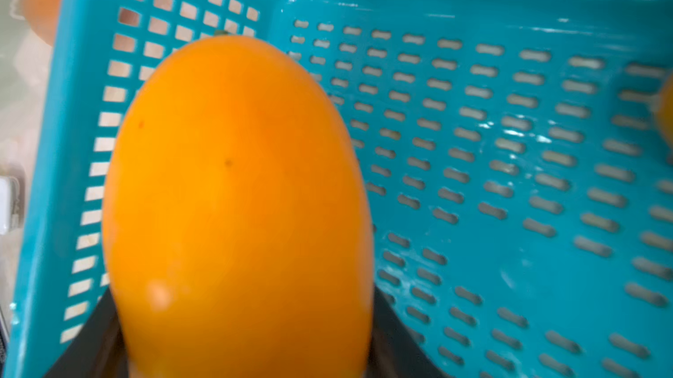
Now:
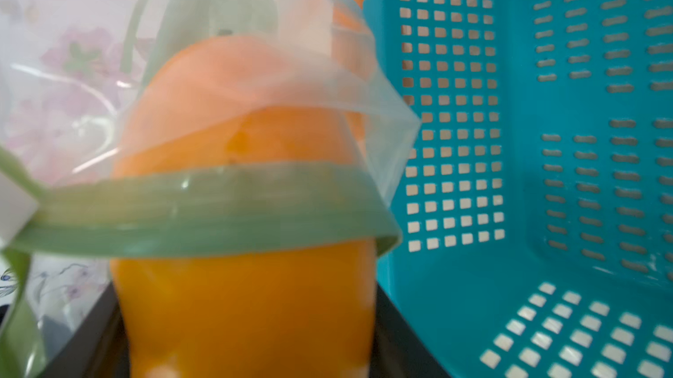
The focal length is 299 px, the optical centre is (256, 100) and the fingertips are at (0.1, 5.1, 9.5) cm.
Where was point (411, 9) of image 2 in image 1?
[142, 14]
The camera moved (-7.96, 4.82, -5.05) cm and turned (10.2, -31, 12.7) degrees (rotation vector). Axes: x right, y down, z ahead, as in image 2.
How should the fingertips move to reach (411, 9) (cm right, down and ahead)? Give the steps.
In image 1: (142, 14)
Lens distortion: small
Corrected for the turn = (142, 14) rotated by (-10.2, 31, -12.7) degrees = (300, 81)
Parallax in x = 300 - 411 = -111 px
Pixels from centre = 300 - 256 = 44 px
Depth = (focal length * move right - pixels from centre * move ahead) / parallax = (299 * (-7.96) - 44 * (-5.05)) / (-111) = (-2380.04 - (-222.2)) / (-111) = -2157.84 / (-111) = 19.4 cm
Right of the camera ~ 10.1 cm
Down from the camera ~ -5.5 cm
From the fingertips = (right, down, depth) - fingertips = (10.1, -5.5, 19.4) - (0.1, 5.1, 9.5) = (10.0, -10.6, 9.9) cm
If I closed now, would that point be between the fingertips? no
